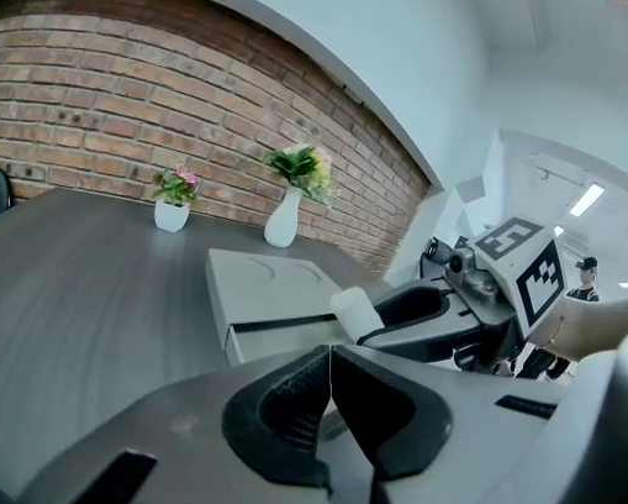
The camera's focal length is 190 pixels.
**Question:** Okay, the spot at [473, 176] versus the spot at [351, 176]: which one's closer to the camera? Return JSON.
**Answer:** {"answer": "spot at [351, 176]"}

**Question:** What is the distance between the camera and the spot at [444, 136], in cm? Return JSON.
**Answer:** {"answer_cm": 92.3}

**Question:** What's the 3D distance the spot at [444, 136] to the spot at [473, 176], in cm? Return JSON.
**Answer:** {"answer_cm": 37.3}

